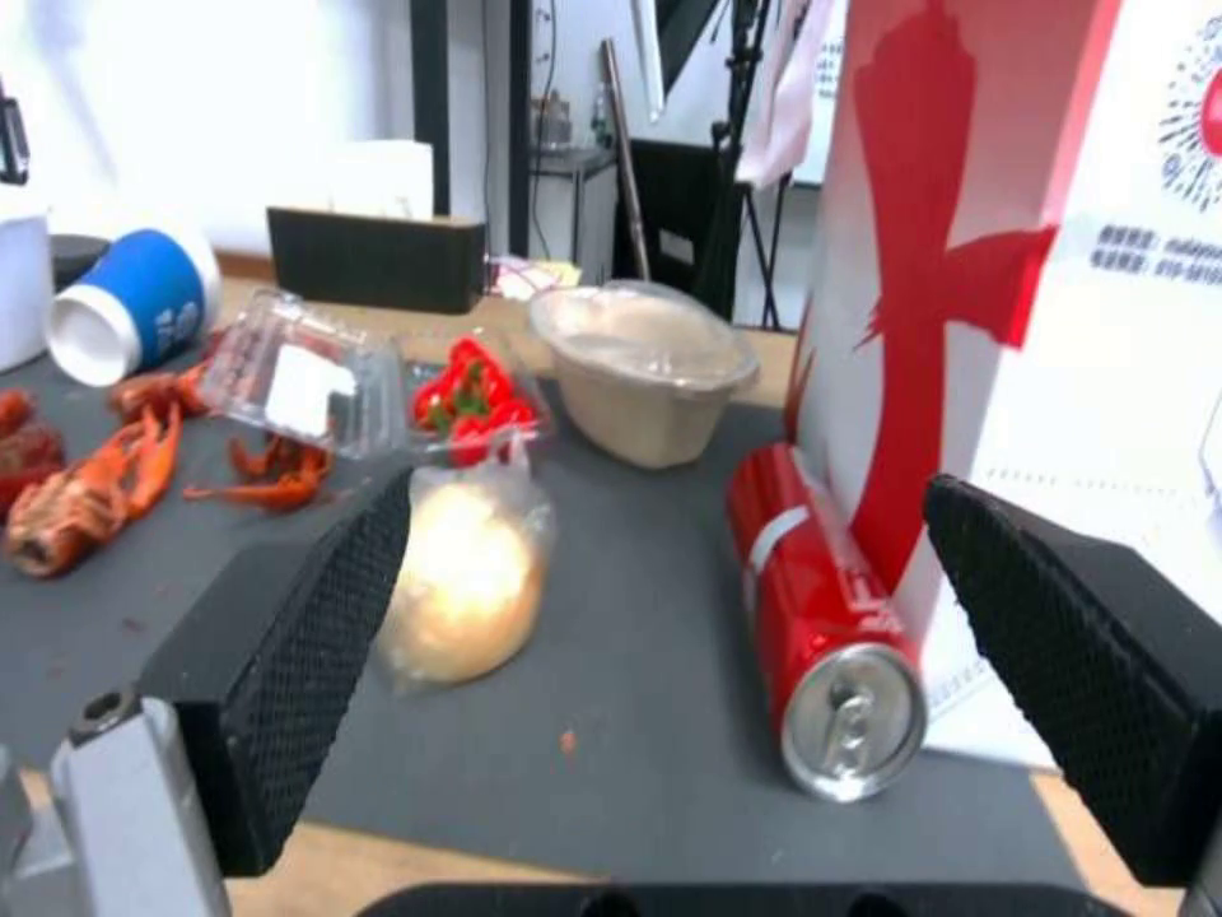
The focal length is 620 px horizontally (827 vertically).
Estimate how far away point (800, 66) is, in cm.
27.3
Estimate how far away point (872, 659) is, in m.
0.221
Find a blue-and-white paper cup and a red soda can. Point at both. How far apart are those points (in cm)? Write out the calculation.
Blue-and-white paper cup: at (147, 301), depth ≈ 49.2 cm
Red soda can: at (838, 657), depth ≈ 22.1 cm
Offset in the image plane ≈ 47.7 cm
Depth offset = 49.2 - 22.1 = 27.1 cm
Total distance = sqrt(offset in the image plane^2 + depth offset^2) = sqrt(47.7^2 + 27.1^2) = 54.9 cm
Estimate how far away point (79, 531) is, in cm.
30.1
